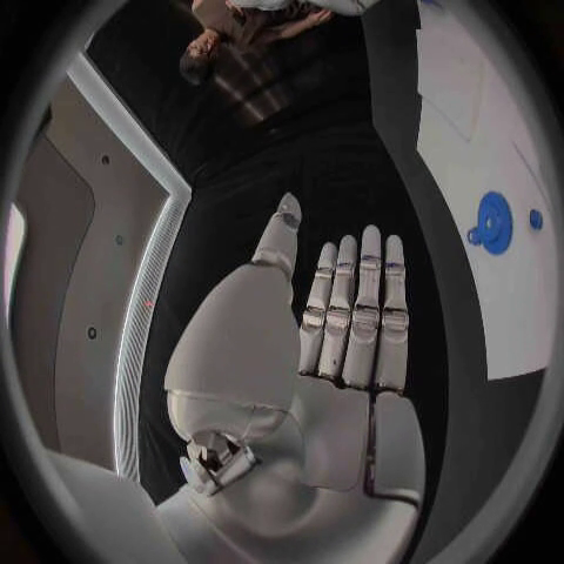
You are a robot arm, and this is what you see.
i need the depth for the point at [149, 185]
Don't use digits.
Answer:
One hundred seventeen centimetres.
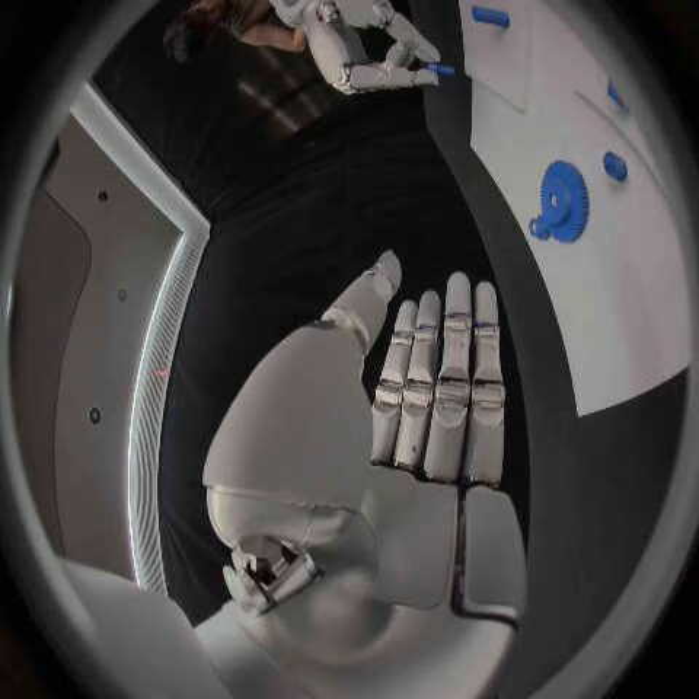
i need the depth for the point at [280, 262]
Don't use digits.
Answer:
Eighty-nine centimetres.
